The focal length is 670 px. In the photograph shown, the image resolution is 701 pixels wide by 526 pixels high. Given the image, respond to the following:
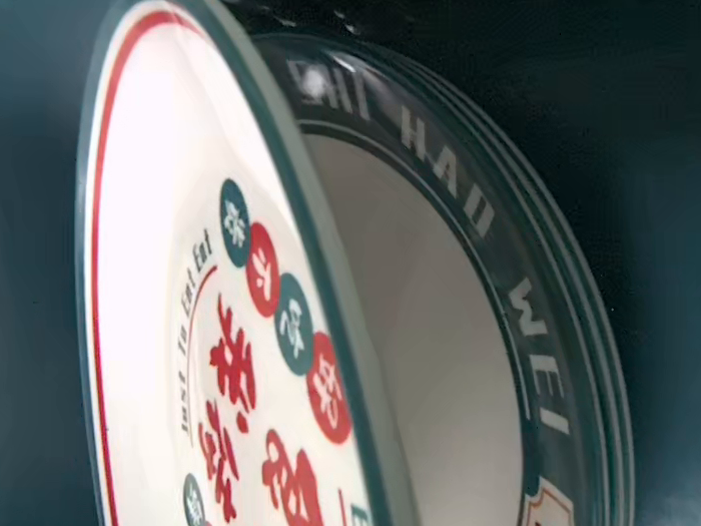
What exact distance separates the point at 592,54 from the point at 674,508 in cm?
10.6

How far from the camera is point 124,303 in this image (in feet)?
0.700

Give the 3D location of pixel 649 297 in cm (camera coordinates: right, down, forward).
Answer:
(7.3, 0.8, 15.7)

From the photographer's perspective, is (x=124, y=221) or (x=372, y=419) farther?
(x=124, y=221)

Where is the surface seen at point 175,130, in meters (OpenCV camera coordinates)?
(-0.039, -0.029, 0.159)

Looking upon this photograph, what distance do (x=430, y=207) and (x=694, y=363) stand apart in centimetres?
7.1

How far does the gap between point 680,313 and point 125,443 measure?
171 millimetres

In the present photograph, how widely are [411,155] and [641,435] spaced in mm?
86

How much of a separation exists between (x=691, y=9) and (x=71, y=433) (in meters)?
0.249

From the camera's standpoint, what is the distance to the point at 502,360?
148mm

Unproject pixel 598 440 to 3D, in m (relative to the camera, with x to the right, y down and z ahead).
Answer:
(0.051, 0.033, 0.133)

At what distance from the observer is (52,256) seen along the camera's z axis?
0.850ft

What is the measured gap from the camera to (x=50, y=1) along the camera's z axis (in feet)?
0.674

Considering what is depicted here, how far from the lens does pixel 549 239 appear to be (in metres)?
0.139

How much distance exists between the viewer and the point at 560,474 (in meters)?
0.139

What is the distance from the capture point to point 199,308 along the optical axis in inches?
6.90

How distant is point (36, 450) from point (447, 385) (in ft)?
0.573

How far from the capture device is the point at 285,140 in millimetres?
83

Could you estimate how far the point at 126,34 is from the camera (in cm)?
15.8
